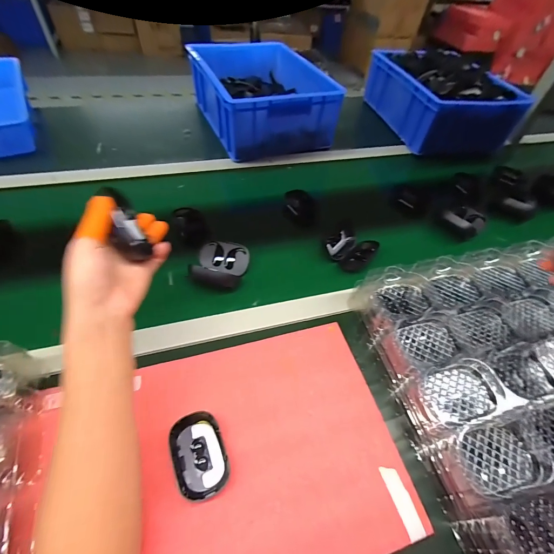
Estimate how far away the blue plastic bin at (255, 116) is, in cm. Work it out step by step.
Endpoints: (194, 89), (345, 89)
Actual span ≈ 42.7 cm
Span in pixels = 345 - 194 = 151 px
Focal length ≈ 310 px
Distance = focal length · actual span / span in pixels = 310 · 42.7 / 151 = 87.7 cm
